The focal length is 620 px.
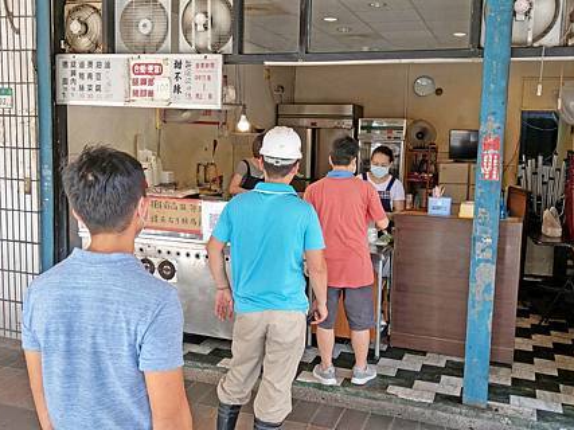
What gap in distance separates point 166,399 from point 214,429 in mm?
2289

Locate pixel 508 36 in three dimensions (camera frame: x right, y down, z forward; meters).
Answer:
(1.28, -1.03, 3.58)

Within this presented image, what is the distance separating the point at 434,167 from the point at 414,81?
5.02ft

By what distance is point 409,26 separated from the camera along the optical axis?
7546 millimetres

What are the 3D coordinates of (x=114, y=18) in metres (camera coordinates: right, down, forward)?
(-1.30, -1.49, 4.67)

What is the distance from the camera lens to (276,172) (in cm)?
308

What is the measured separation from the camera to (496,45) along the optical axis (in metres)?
3.60

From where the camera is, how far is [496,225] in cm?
374

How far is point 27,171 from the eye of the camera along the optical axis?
15.8ft

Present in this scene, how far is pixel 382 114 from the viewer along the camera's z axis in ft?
35.1

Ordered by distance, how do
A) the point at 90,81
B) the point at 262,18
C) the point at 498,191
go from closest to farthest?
the point at 498,191, the point at 90,81, the point at 262,18

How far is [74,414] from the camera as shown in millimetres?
1630

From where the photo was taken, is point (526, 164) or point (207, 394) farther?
point (526, 164)

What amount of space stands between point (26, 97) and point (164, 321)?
3796 millimetres

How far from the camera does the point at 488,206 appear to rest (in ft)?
12.3

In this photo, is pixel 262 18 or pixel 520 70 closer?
pixel 262 18

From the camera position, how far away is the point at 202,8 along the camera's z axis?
4.41 metres

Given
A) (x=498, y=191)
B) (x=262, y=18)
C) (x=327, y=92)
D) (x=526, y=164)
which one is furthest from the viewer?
(x=327, y=92)

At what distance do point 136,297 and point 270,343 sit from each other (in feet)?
5.33

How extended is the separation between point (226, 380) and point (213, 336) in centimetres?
174

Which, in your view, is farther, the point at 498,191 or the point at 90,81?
the point at 90,81

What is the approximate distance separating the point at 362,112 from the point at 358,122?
1.71 feet

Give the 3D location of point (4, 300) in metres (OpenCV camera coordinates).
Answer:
(-2.31, 0.70, 5.04)
